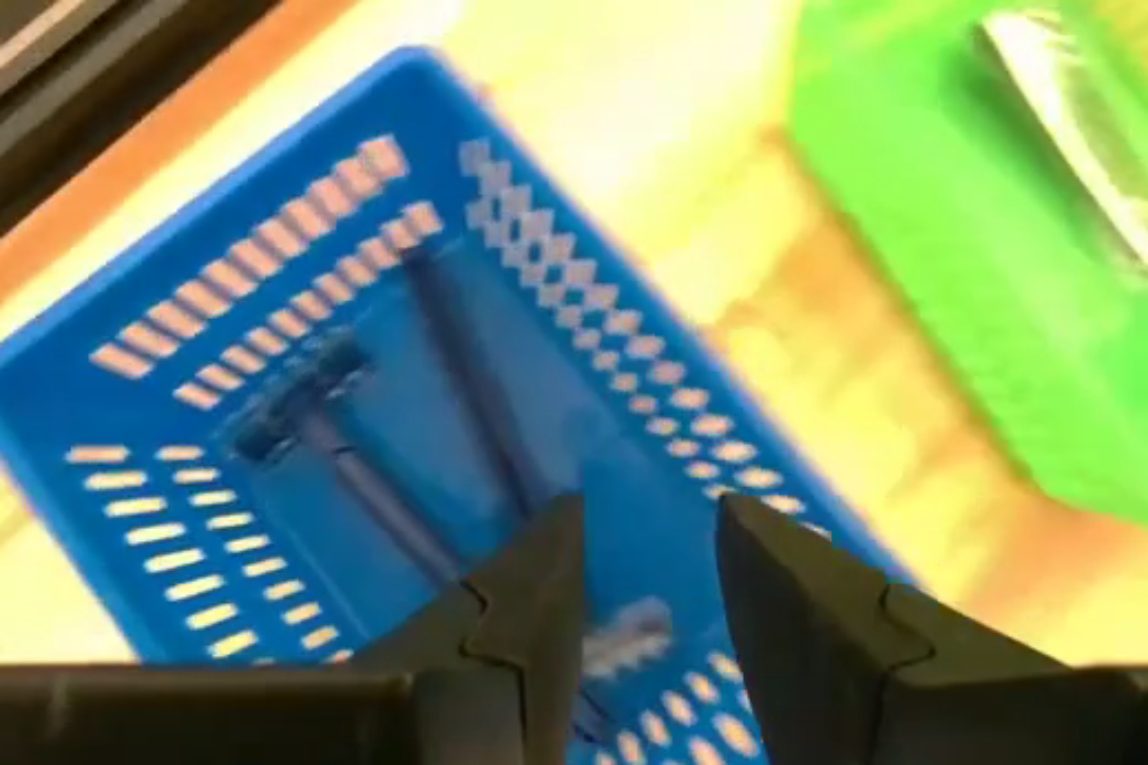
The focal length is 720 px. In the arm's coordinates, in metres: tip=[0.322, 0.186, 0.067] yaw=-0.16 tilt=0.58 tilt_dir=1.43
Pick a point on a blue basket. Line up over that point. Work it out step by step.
Blue basket: at (242, 571)
Spot straight below the gripper: (636, 545)
Error right in the image ≈ -0.088 m
Error up in the image ≈ -0.006 m
Image right, in the arm's axes = (cos(yaw), sin(yaw)) = (cos(-0.16), sin(-0.16)) = (0.987, -0.159)
Image up, in the arm's axes = (-sin(yaw), cos(yaw)) = (0.159, 0.987)
Move = error right × image right + error up × image up = -0.088 × (0.987, -0.159) + (-0.006) × (0.159, 0.987) = (-0.088, 0.008) m
New position = tip + move = (0.322, 0.186) + (-0.088, 0.008) = (0.234, 0.194) m
Length of the move = √((-0.088)² + 0.008²) = 0.088 m
Already lined up (within 0.02 m)? 0.088 ≥ 0.02, so no
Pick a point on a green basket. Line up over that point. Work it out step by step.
Green basket: at (1122, 368)
Spot straight below the gripper: (636, 545)
Error right in the image ≈ 0.127 m
Error up in the image ≈ 0.045 m
Image right, in the arm's axes = (cos(yaw), sin(yaw)) = (cos(-0.16), sin(-0.16)) = (0.987, -0.159)
Image up, in the arm's axes = (-sin(yaw), cos(yaw)) = (0.159, 0.987)
Move = error right × image right + error up × image up = 0.127 × (0.987, -0.159) + 0.045 × (0.159, 0.987) = (0.133, 0.024) m
New position = tip + move = (0.322, 0.186) + (0.133, 0.024) = (0.455, 0.210) m
Length of the move = √(0.133² + 0.024²) = 0.135 m
Already lined up (within 0.02 m)? 0.135 ≥ 0.02, so no
